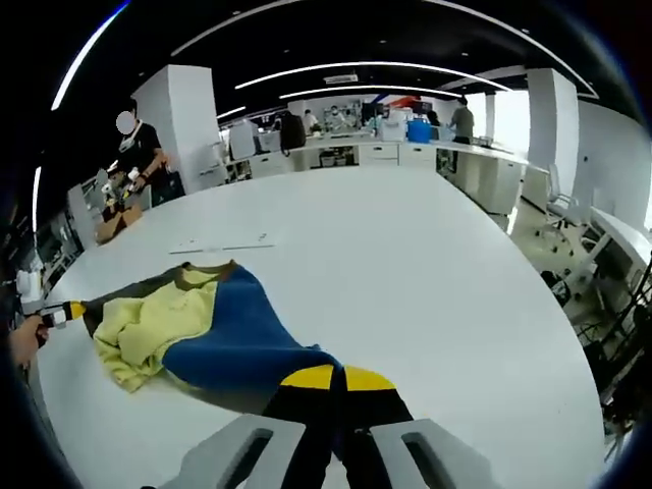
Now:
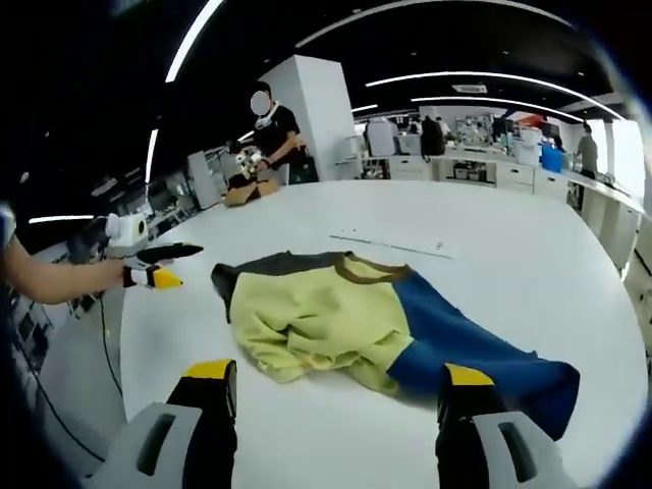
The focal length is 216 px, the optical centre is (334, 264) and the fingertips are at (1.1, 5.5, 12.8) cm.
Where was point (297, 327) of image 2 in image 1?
[120, 341]
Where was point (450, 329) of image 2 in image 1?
[245, 319]
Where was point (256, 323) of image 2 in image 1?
[100, 345]
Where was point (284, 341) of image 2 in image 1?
[120, 356]
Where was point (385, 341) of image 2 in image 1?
[173, 342]
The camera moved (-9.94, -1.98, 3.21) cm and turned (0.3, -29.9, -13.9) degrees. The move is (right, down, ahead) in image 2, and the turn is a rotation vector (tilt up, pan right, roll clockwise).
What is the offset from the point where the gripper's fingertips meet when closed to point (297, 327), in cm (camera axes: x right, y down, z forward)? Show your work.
In image 1: (120, 341)
Lens distortion: too large to triangulate
Depth by eye ≈ 21.6 cm
Right of the camera ≈ -3.8 cm
Down from the camera ≈ 6.5 cm
Offset = (right, down, depth) − fingertips = (-3.8, 6.5, 21.6) − (1.1, 5.5, 12.8) = (-4.9, 1.0, 8.8) cm
Between the fingers? no
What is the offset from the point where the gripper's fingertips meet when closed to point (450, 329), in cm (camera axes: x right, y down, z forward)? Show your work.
In image 1: (245, 319)
Lens distortion: too large to triangulate
Depth by eye ≈ 21.1 cm
Right of the camera ≈ 13.1 cm
Down from the camera ≈ 7.3 cm
Offset = (right, down, depth) − fingertips = (13.1, 7.3, 21.1) − (1.1, 5.5, 12.8) = (12.0, 1.8, 8.3) cm
Between the fingers? no
